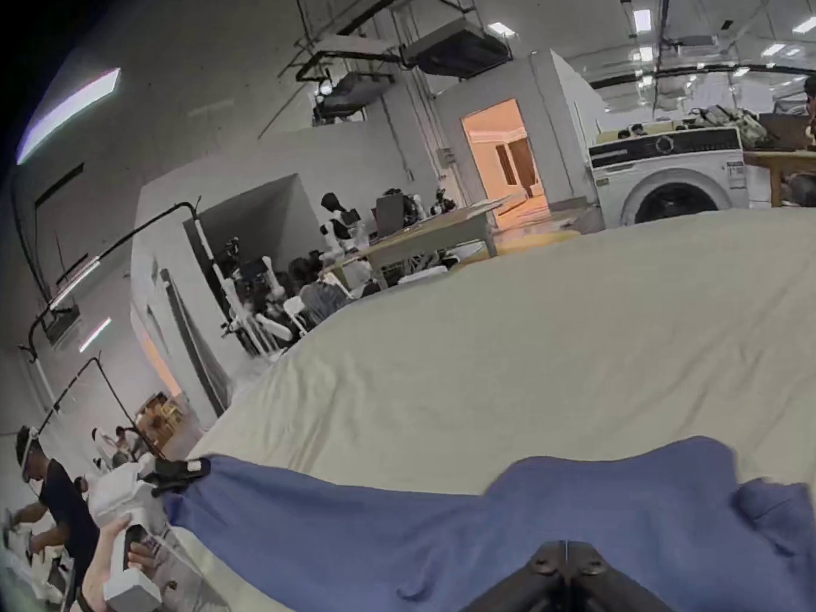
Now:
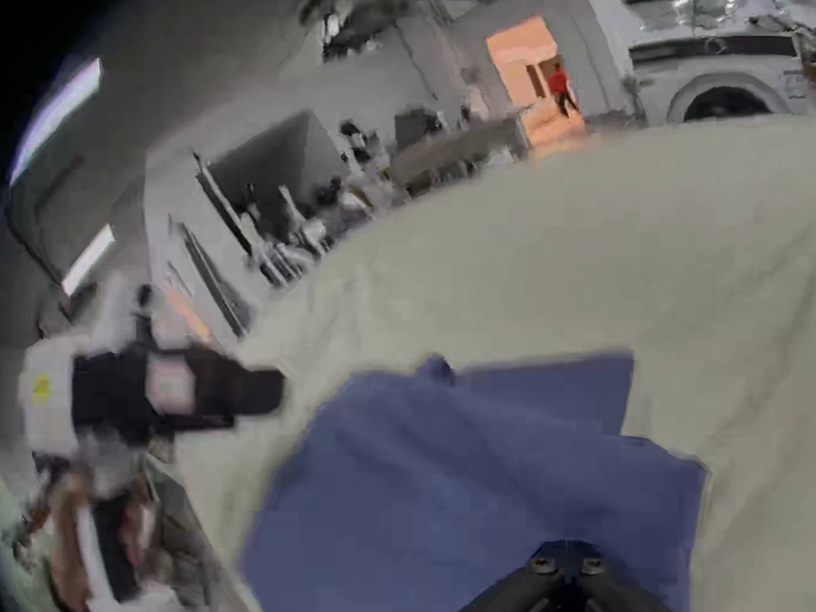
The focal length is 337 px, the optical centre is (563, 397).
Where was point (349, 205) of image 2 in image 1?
[327, 283]
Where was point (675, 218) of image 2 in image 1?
[612, 336]
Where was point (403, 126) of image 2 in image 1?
[382, 208]
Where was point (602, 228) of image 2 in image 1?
[556, 344]
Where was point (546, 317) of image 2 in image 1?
[515, 421]
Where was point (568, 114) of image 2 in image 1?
[535, 198]
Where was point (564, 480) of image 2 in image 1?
[530, 528]
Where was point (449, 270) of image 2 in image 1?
[436, 374]
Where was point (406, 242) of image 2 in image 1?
[393, 338]
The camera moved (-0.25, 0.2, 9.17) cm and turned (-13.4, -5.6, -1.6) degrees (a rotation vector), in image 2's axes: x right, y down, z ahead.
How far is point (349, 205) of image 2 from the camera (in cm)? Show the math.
Match in image 1: (327, 283)
Lens distortion: too large to triangulate
Depth ~ 170.6 cm
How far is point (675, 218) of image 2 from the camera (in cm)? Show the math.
Match in image 1: (612, 336)
Lens distortion: too large to triangulate
Depth ~ 26.5 cm
